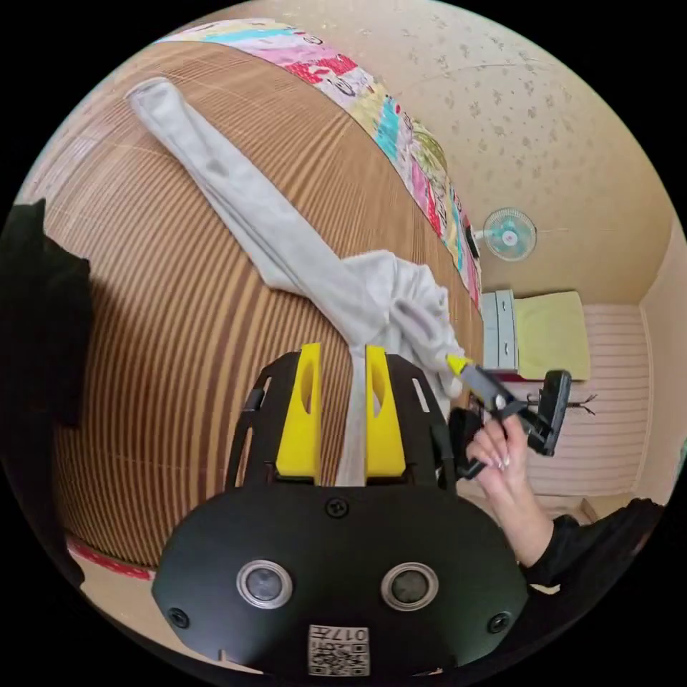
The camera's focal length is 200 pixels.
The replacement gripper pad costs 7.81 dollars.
Find the distance between point (272, 245) and the camera.
Answer:
Around 19.9 centimeters
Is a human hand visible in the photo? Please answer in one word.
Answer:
Yes
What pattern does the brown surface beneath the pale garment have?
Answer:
The brown surface has a pattern of narrow stripes in lighter and darker shades.
I want to know how far point (496, 237) is from the camera.
Answer:
Around 100.2 centimeters
What's farther from the viewpoint: the wall fan near (509, 233) or point (491, 363)?
Answer:
Point (491, 363)
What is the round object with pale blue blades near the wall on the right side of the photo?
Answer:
It is an electric fan.
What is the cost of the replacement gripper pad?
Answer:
The replacement gripper pad costs 7.81 dollars.
